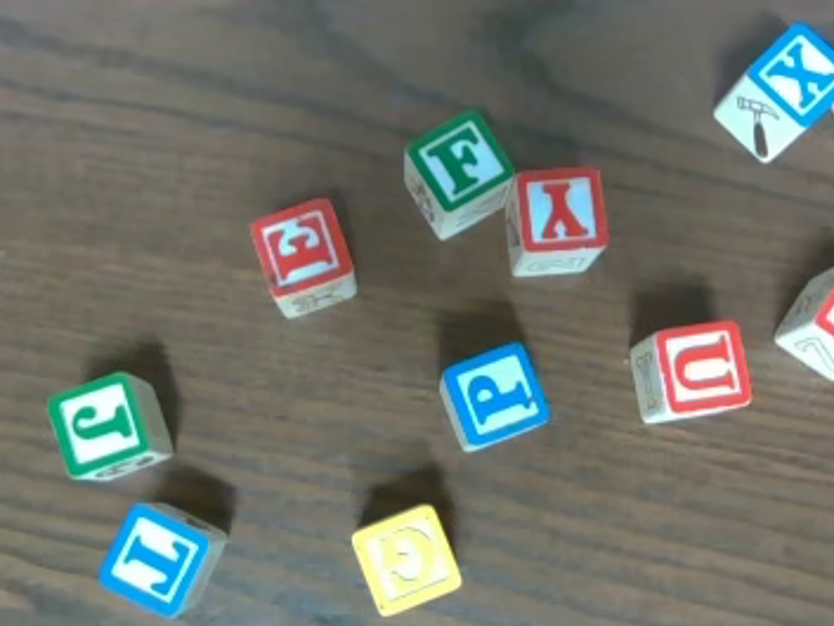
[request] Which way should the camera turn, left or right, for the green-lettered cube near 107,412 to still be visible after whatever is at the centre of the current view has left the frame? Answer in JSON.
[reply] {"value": "left"}
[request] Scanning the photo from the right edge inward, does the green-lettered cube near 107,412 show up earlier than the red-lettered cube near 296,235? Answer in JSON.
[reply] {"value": "no"}
